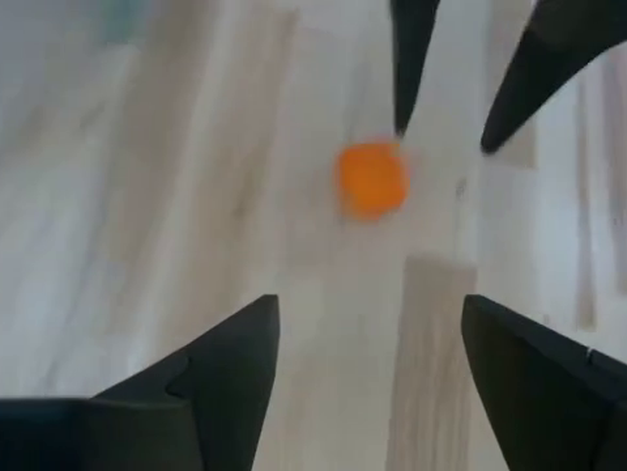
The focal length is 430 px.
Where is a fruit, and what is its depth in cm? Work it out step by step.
Location: (371, 177)
Endpoints: (364, 143), (380, 217)
Apparent size = sqrt((380 - 364)^2 + (217 - 143)^2) = 76 px
Actual size ≈ 4.3 cm
Depth = focal length * actual size / apparent size = 430 * 4.3 / 76 = 24.3 cm
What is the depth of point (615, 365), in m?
0.069
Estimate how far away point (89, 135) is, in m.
0.218
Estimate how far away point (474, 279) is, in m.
0.253
